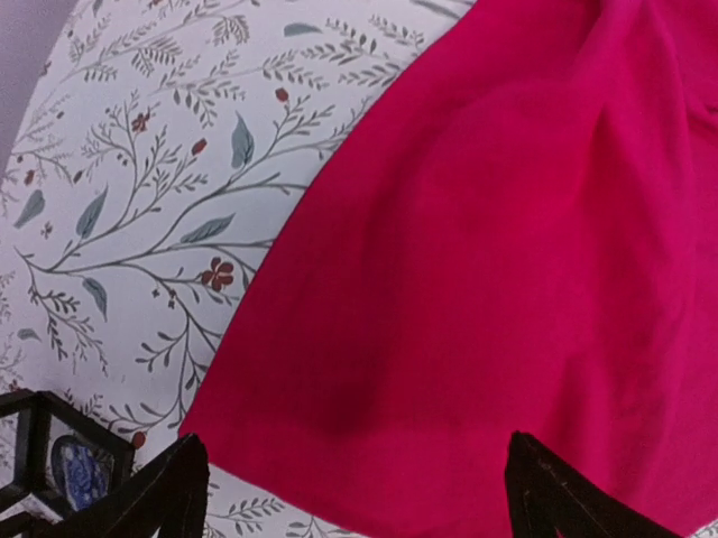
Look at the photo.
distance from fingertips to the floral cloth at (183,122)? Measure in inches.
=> 7.1 in.
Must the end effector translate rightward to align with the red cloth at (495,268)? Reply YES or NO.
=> YES.
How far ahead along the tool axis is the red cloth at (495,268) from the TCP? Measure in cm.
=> 8.0 cm.
